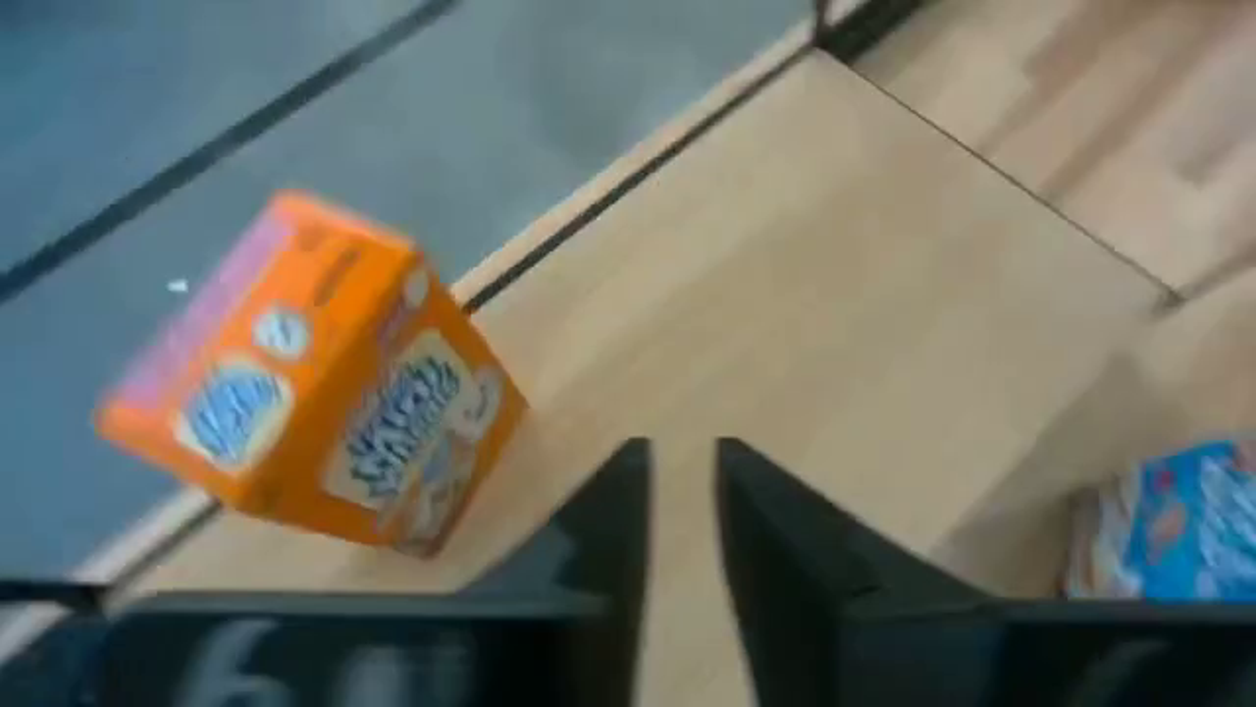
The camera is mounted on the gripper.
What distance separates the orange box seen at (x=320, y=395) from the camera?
13.7 cm

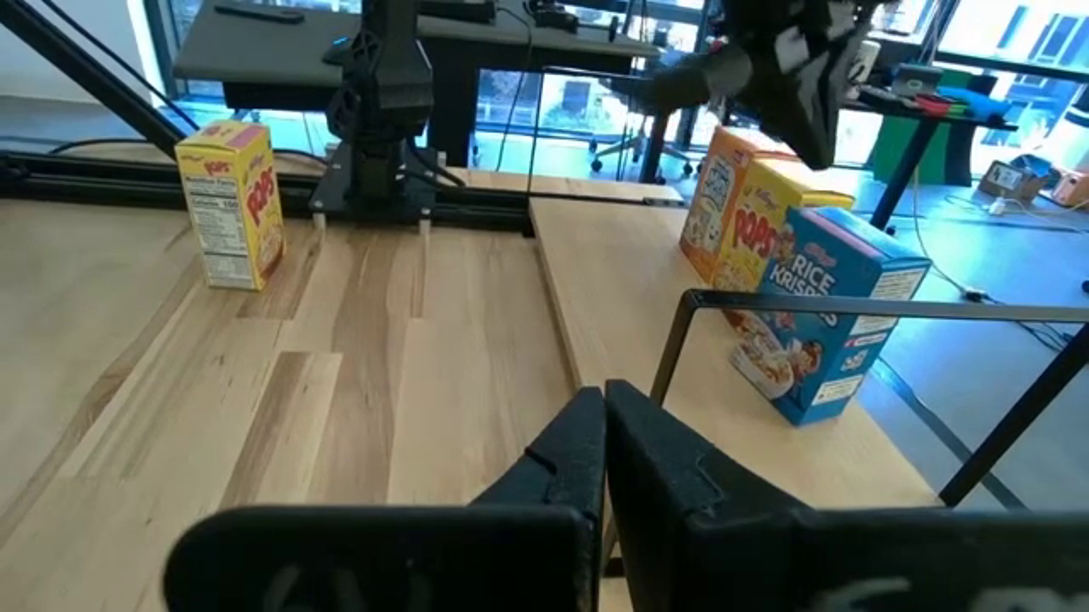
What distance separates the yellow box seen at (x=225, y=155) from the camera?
40.0 cm

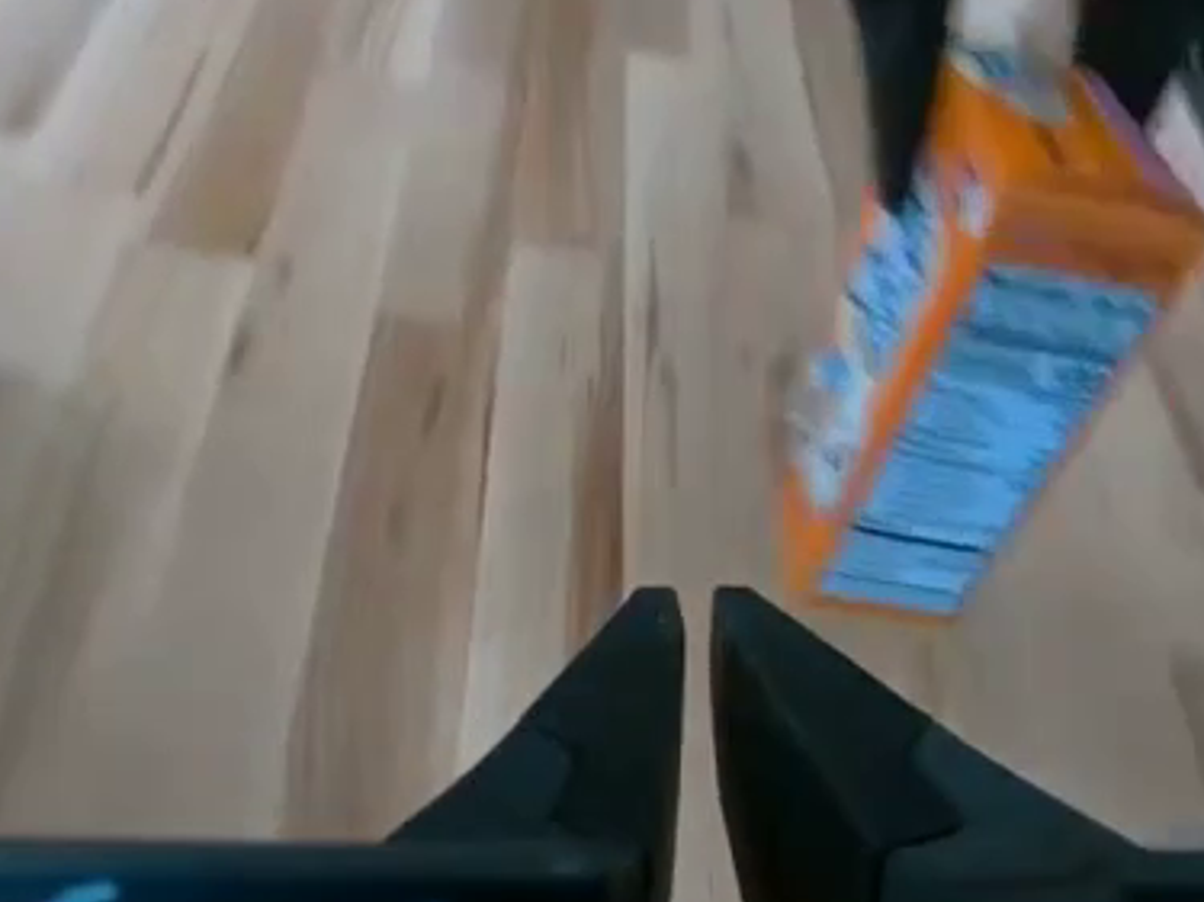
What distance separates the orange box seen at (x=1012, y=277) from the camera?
20.1 cm

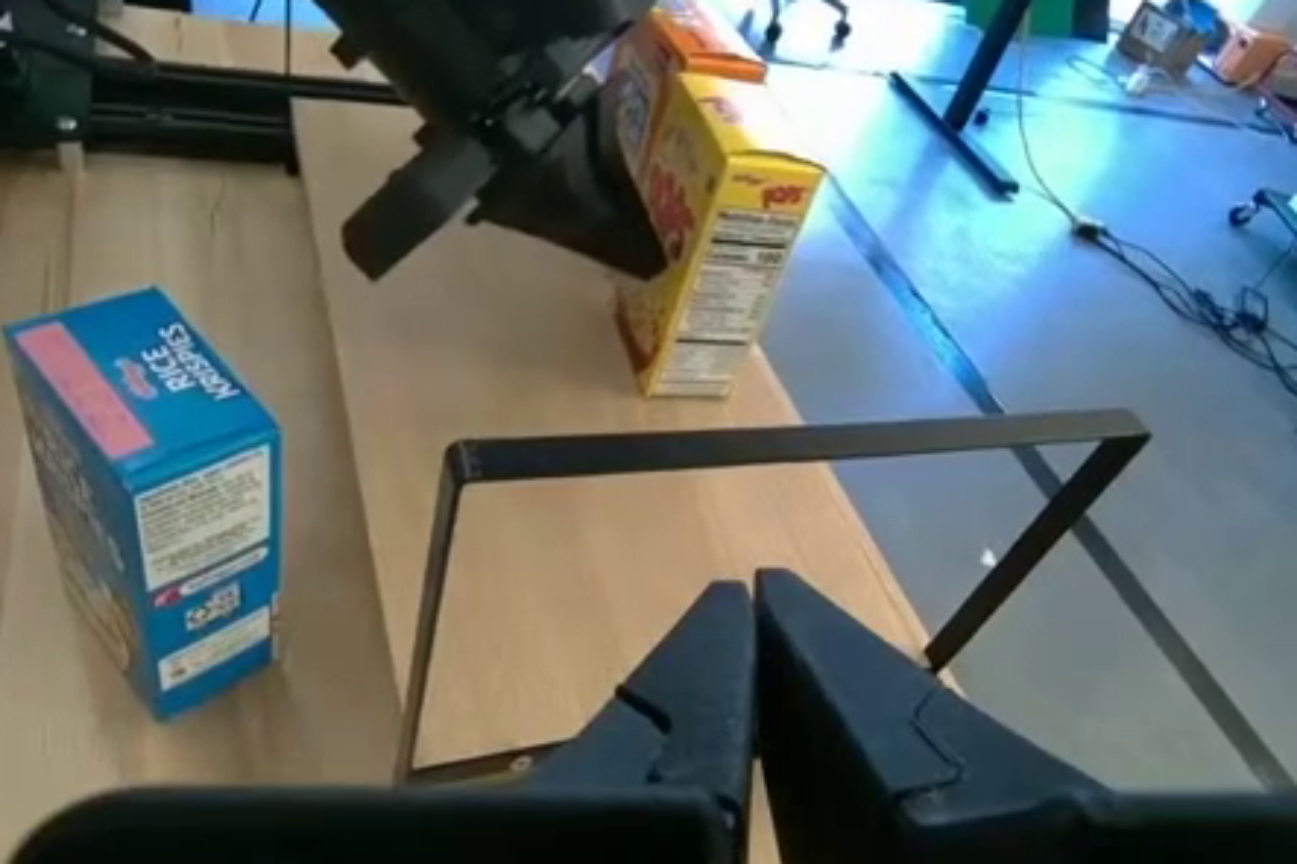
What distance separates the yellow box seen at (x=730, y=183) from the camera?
35.3 cm

